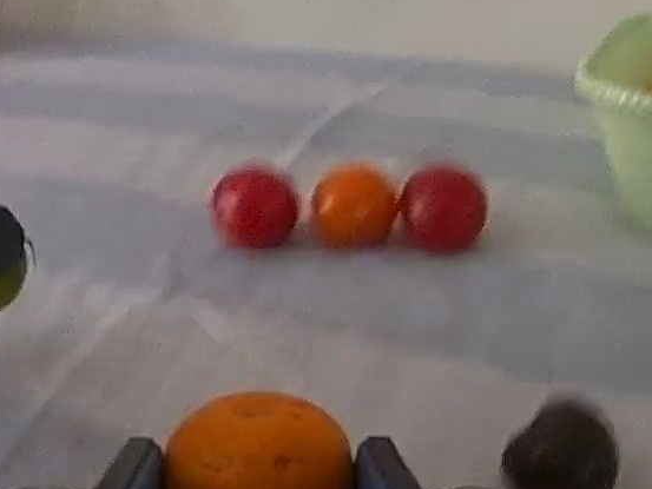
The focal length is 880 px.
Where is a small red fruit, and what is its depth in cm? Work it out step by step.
Location: (251, 204)
Endpoints: (211, 206), (298, 206)
Span in pixels = 298 - 211 = 87 px
Real span: about 2.9 cm
Distance from the camera = focal length * real span / span in pixels = 880 * 2.9 / 87 = 29.3 cm
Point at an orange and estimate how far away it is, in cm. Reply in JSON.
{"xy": [258, 470], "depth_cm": 12.7}
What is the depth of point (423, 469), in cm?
20.1
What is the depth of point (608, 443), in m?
0.18
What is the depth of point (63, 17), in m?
0.64
